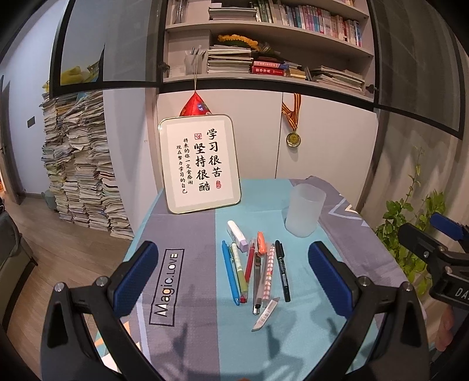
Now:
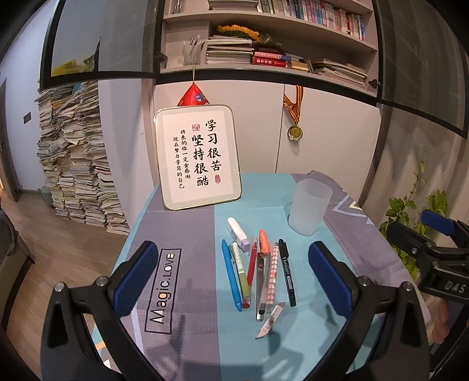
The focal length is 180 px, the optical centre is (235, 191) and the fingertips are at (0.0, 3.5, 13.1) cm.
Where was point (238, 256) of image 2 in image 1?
[237, 256]
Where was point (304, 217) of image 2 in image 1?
[300, 220]
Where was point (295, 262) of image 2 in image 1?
[290, 261]
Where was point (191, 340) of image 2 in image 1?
[192, 331]
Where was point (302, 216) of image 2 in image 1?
[298, 218]
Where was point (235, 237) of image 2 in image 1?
[235, 238]
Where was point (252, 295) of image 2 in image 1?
[249, 291]
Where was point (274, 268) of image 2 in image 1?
[270, 266]
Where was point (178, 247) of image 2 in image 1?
[181, 248]
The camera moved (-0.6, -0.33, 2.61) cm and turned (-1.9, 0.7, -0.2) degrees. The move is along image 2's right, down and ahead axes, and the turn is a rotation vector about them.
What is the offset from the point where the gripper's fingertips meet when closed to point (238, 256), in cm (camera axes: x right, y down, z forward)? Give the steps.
In image 1: (237, 256)
Lens distortion: small
With the camera's turn undone = (237, 256) rotated by (1.9, -0.7, 0.2) degrees = (235, 249)
Parallax in y = 249 - 256 = -7 px, too small to triangulate
Depth by eye ~ 28.5 cm
Right of the camera ~ 0.5 cm
Down from the camera ~ 10.8 cm
From the fingertips = (right, down, depth) - fingertips = (0.5, 10.8, 28.5) - (0.0, 3.5, 13.1) = (0.5, 7.3, 15.4) cm
Between the fingers? no
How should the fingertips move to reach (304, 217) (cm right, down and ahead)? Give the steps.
In image 1: (300, 220)
Lens distortion: small
With the camera's turn undone = (300, 220) rotated by (1.9, -0.7, 0.2) degrees = (297, 214)
Parallax in x = 297 - 304 = -7 px, too small to triangulate
Depth by eye ~ 32.8 cm
Right of the camera ~ 13.3 cm
Down from the camera ~ 5.1 cm
From the fingertips = (right, down, depth) - fingertips = (13.3, 5.1, 32.8) - (0.0, 3.5, 13.1) = (13.3, 1.6, 19.7) cm
Between the fingers? no
